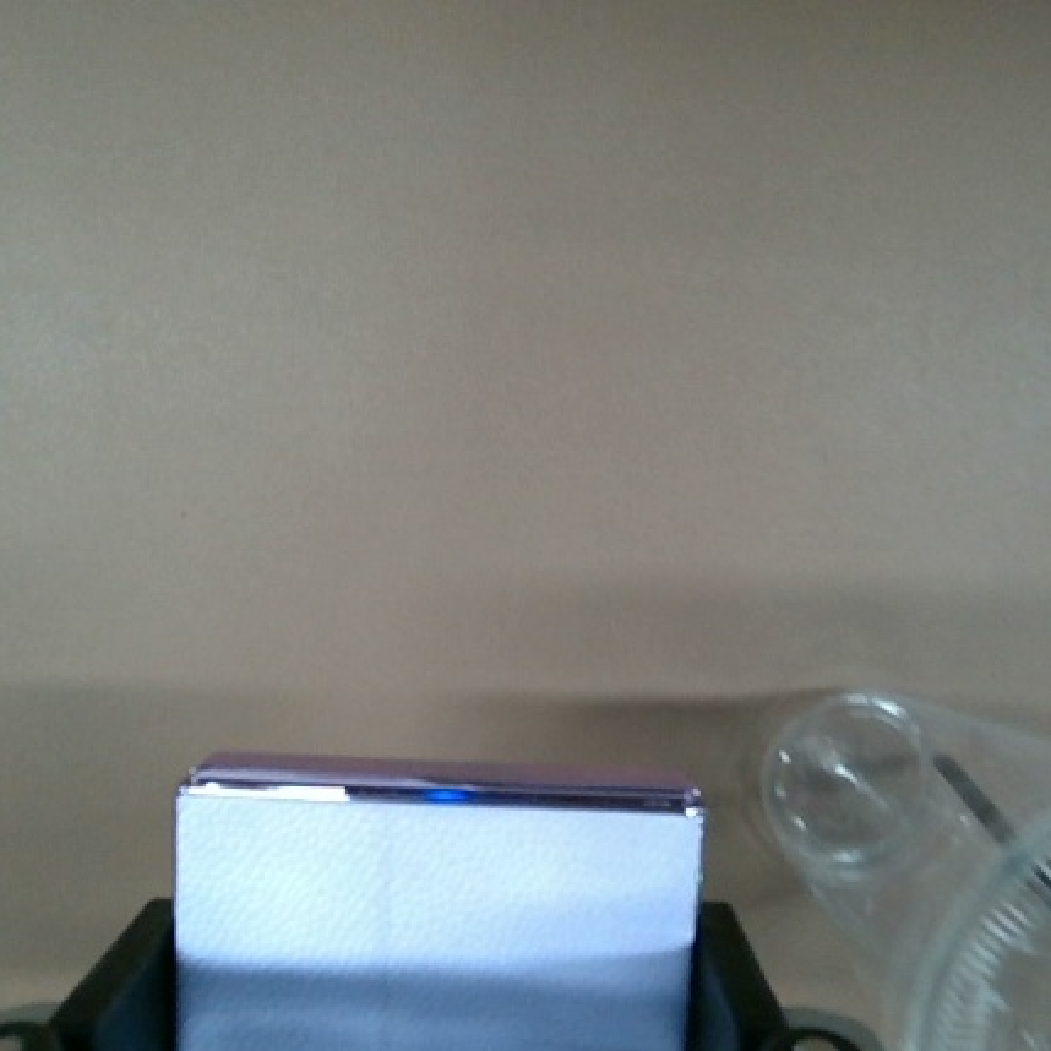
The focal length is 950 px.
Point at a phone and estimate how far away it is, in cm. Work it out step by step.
Position in the image: (437, 954)
Opposite edges: (178, 964), (690, 968)
Span in pixels = sqrt((690 - 178)**2 + (968 - 964)**2) = 512 px
True span ~ 7.2 cm
Distance = focal length * true span / span in pixels = 950 * 7.2 / 512 = 13.4 cm
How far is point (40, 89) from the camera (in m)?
0.264
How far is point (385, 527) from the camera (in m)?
0.286
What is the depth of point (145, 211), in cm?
27.0
